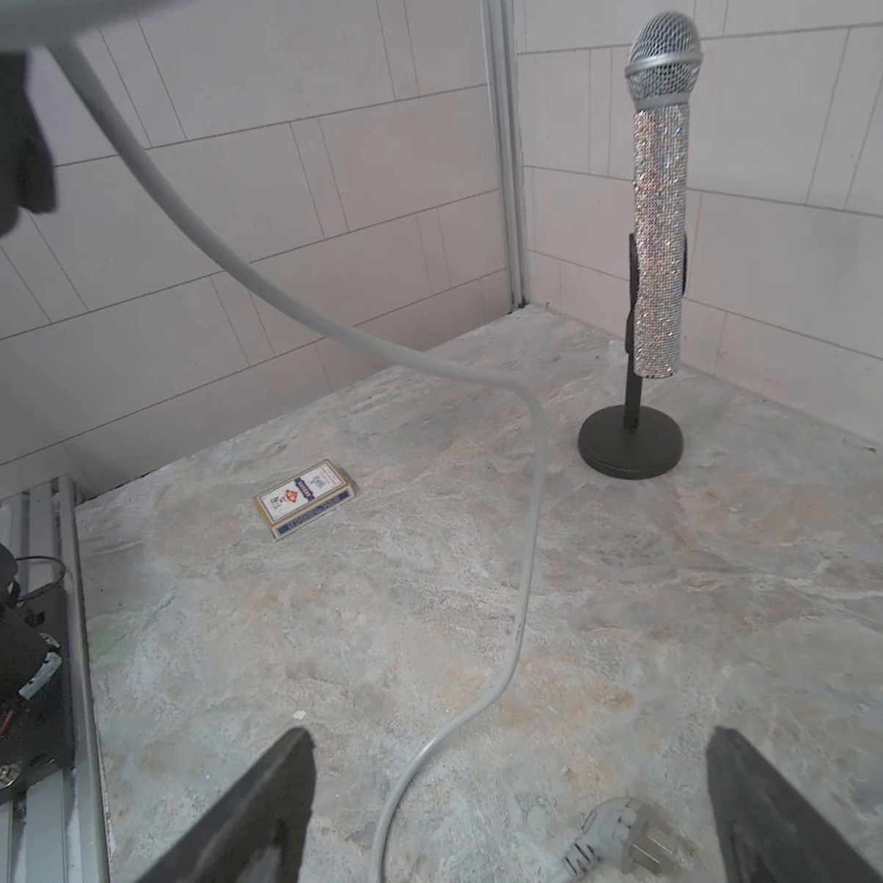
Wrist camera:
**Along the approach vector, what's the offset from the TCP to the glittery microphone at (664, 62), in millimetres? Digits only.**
340

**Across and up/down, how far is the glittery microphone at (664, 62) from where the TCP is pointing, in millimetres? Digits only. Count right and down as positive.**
(99, -164)

